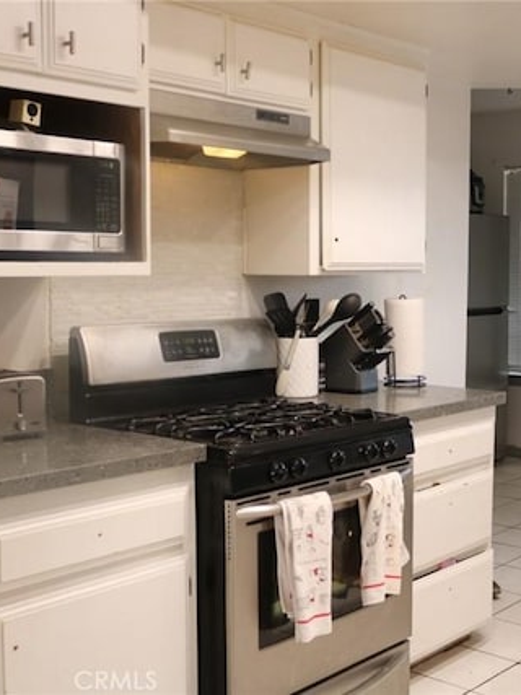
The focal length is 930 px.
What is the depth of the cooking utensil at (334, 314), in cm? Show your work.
Endpoints: (309, 335), (360, 296)
Real size ≈ 23.2 cm
Apparent size = sqrt((360 - 309)^2 + (335 - 296)^2) = 64 px
Depth = focal length * real size / apparent size = 930 * 23.2 / 64 = 337.1 cm
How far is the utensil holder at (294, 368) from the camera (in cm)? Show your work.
Endpoints: (296, 337), (296, 399)
Real size ≈ 21.5 cm
Apparent size = 399 - 337 = 62 px
Depth = focal length * real size / apparent size = 930 * 21.5 / 62 = 322.5 cm
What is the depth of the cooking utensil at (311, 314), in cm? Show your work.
Endpoints: (312, 297), (310, 335)
Real size ≈ 14.0 cm
Apparent size = sqrt((312 - 310)^2 + (335 - 297)^2) = 38 px
Depth = focal length * real size / apparent size = 930 * 14.0 / 38 = 342.6 cm
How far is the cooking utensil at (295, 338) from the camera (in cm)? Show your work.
Endpoints: (306, 297), (285, 371)
Real size ≈ 26.7 cm
Apparent size = sqrt((306 - 285)^2 + (371 - 297)^2) = 77 px
Depth = focal length * real size / apparent size = 930 * 26.7 / 77 = 322.5 cm
